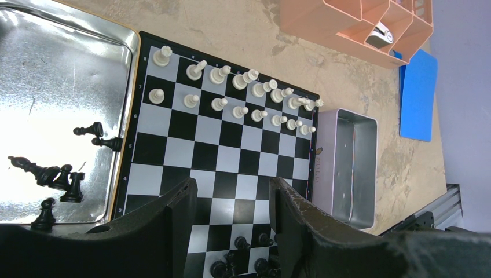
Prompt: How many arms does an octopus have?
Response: An octopus has eight arms.

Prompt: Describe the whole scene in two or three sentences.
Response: A black gripper points down at a black-and-white chessboard, with white pieces lined up in two rows near the far edge and some black pieces near the close edge. More black pieces lie in a shiny metal tray on the left. A grey bin, an orange compartmented container and a flat blue item are on the right side.

Prompt: If the gripper were to line up with the tray at (70, 69), would it shift left or right?
Response: left

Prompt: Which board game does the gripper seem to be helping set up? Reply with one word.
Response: Chess

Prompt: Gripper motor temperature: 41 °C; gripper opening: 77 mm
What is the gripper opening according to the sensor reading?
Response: 77 mm

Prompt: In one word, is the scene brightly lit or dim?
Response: Bright

